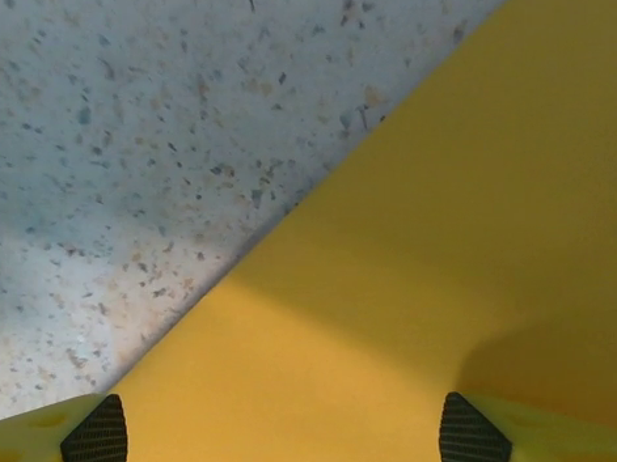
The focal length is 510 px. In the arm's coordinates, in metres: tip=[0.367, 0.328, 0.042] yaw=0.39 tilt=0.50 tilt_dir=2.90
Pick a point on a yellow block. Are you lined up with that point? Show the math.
Yellow block: at (497, 249)
Going straight down, the gripper lands at: (329, 363)
Error right in the picture ≈ 0.033 m
Error up in the picture ≈ 0.028 m
Picture right, in the arm's axes = (cos(yaw), sin(yaw)) = (cos(0.39), sin(0.39)) = (0.925, 0.380)
Picture up, in the arm's axes = (-sin(yaw), cos(yaw)) = (-0.380, 0.925)
Move = error right · picture right + error up · picture up = 0.033 · (0.925, 0.380) + 0.028 · (-0.380, 0.925) = (0.020, 0.038) m
Target = tip + move = (0.367, 0.328) + (0.020, 0.038) = (0.387, 0.366) m
Length of the move = √(0.020² + 0.038²) = 0.043 m
Lined up (within 0.02 m)? 0.043 ≥ 0.02, so no
